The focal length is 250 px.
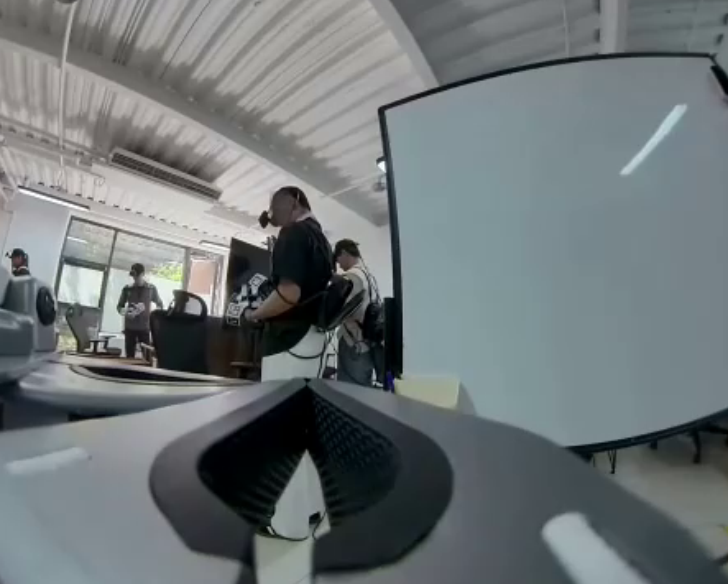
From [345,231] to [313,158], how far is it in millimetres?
1697

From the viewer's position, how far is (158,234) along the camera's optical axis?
3.63 meters

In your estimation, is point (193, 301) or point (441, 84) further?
point (441, 84)

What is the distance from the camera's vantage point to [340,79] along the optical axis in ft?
5.08

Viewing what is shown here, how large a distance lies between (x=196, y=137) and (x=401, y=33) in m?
2.17

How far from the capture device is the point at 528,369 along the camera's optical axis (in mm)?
446

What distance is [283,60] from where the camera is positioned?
1.28 m

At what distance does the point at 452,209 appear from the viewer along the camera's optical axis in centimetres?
53.8

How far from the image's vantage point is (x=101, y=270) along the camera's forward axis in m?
2.90

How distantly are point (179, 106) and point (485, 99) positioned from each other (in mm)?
2262

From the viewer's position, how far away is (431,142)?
1.878 feet

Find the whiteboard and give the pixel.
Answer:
(595, 255)

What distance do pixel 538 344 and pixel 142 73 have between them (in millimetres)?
2757

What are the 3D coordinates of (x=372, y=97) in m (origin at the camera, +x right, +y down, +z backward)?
(0.133, -1.647, -1.770)

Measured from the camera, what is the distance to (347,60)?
1.37m

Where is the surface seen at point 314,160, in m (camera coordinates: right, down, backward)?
(-0.535, -1.520, -2.574)

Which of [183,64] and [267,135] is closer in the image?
[183,64]

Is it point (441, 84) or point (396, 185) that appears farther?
point (441, 84)
